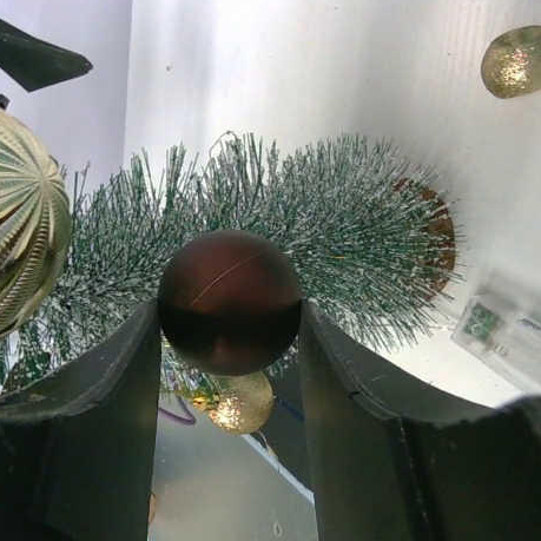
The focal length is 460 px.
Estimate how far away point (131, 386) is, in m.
0.10
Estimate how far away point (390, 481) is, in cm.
6.1
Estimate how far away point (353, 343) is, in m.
0.11
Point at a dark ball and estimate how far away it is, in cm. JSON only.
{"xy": [229, 292], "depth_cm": 13.5}
